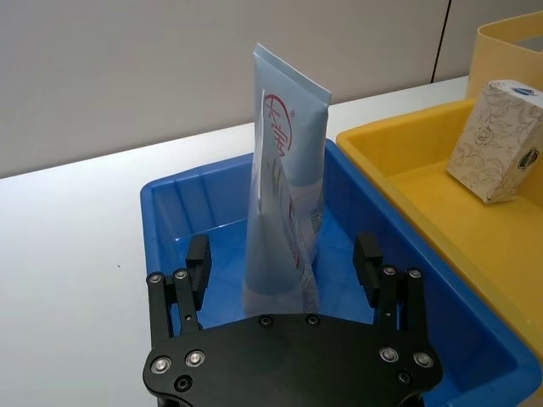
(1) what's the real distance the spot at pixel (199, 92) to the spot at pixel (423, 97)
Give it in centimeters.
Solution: 34.6
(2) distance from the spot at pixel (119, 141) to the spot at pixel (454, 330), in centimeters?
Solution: 43.2
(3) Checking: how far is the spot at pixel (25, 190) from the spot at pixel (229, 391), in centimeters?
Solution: 40.7
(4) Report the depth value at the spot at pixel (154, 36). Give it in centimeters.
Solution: 38.4
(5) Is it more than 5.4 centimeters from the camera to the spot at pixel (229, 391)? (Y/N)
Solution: Y.
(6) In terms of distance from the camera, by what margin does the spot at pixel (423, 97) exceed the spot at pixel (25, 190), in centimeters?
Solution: 13.7
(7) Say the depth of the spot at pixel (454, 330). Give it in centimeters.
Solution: 19.5
